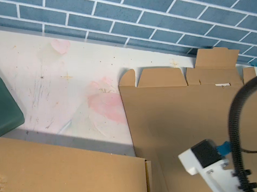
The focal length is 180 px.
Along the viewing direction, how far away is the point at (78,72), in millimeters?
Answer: The depth is 456 millimeters.
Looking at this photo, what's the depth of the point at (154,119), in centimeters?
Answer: It's about 47.9 centimeters away.
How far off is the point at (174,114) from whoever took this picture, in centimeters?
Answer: That's 51.5 centimeters.
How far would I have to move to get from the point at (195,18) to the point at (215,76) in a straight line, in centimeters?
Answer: Around 17.7 centimeters.
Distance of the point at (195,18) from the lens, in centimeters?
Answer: Estimated at 59.2 centimeters.
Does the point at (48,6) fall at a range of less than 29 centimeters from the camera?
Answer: no
